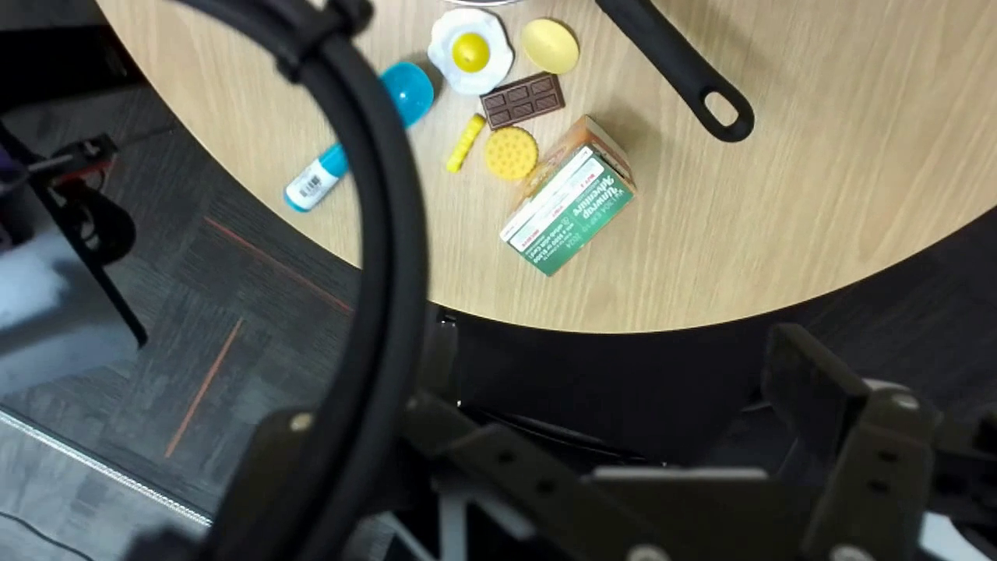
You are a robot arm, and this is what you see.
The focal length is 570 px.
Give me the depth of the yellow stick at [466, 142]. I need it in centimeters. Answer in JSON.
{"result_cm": 50.0}
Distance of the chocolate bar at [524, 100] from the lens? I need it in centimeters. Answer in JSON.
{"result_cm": 47.9}
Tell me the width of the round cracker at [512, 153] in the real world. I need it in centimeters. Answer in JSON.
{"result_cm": 4.7}
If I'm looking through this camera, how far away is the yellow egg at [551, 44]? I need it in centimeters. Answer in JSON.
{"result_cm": 46.1}
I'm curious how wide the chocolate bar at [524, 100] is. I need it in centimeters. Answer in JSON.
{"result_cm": 3.3}
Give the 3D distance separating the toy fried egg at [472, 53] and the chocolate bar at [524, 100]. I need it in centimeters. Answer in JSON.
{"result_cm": 5.7}
